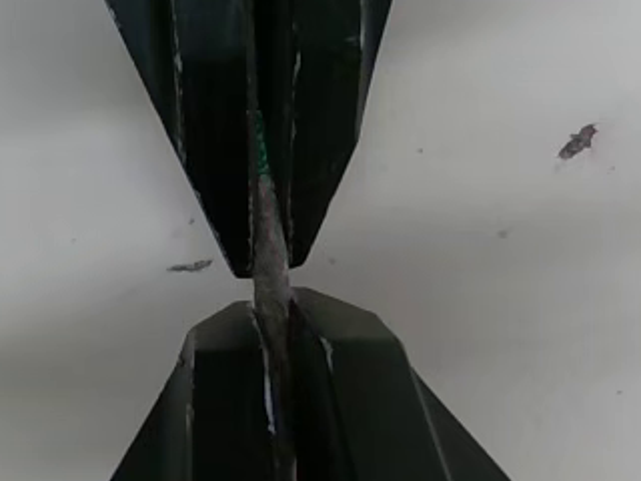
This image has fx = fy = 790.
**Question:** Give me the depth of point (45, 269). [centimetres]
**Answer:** 10.1 centimetres

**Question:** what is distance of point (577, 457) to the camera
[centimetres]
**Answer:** 11.0 centimetres

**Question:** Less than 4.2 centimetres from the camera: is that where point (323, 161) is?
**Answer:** no

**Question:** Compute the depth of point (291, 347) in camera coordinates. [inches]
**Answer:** 3.4 inches

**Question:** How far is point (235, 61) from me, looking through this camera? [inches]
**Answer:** 3.1 inches

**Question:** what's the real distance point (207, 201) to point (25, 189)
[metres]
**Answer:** 0.030 metres

